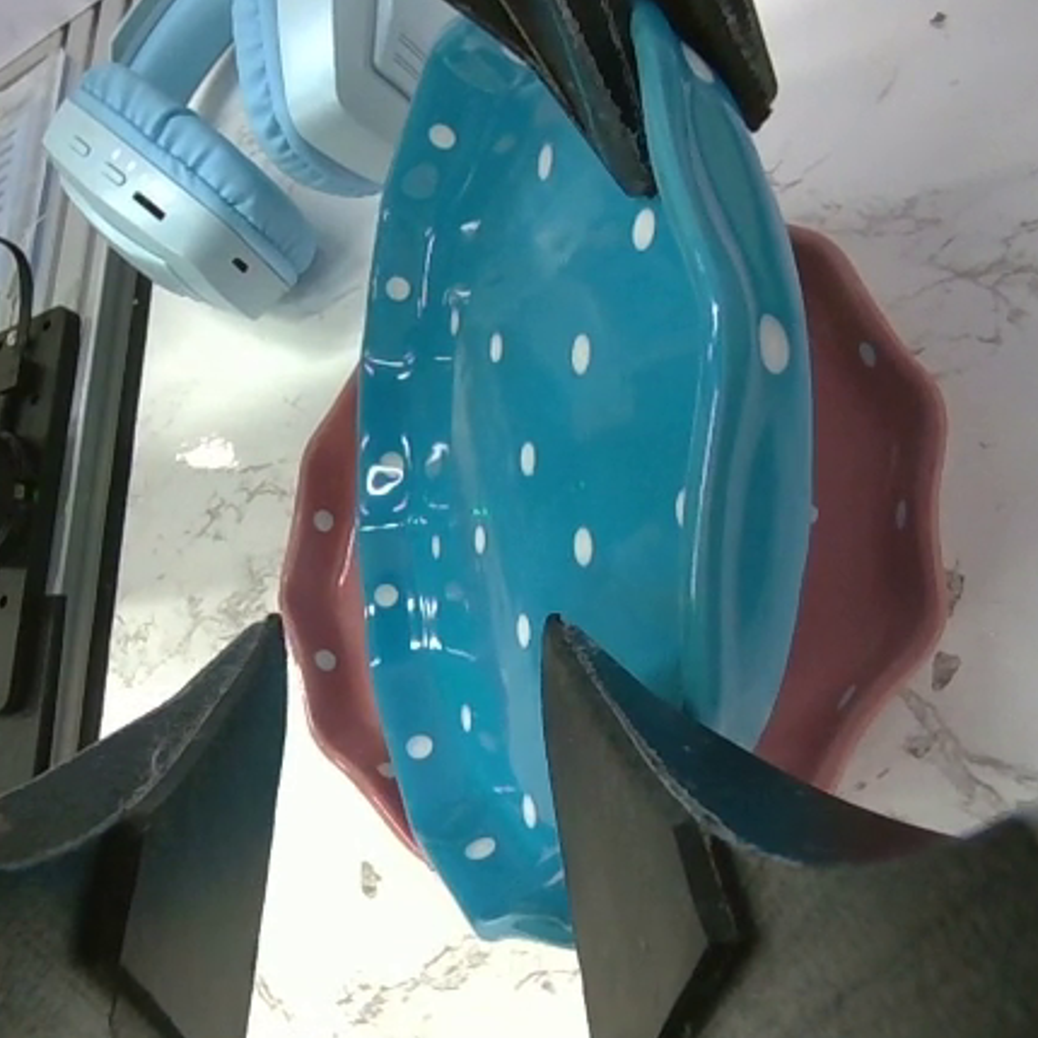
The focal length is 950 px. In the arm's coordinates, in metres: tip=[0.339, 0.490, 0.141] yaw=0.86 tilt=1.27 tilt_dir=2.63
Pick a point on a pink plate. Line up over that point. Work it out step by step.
Pink plate: pixel (875, 592)
Going straight down, the gripper lands at: (670, 732)
Gap right in the picture ~ 0.057 m
Gap up in the picture ~ 0.027 m
Picture right, in the arm's axes = (cos(yaw), sin(yaw)) = (cos(0.86), sin(0.86)) = (0.652, 0.758)
Picture up, in the arm's axes = (-sin(yaw), cos(yaw)) = (-0.758, 0.652)
Move = gap right * picture right + gap up * picture up = 0.057 * (0.652, 0.758) + 0.027 * (-0.758, 0.652) = (0.017, 0.061) m
New position = tip + move = (0.339, 0.490) + (0.017, 0.061) = (0.356, 0.551) m
Length of the move = sqrt(0.017**2 + 0.061**2) = 0.063 m
Lined up before moving (within 0.02 m)? 0.063 >= 0.02, so no
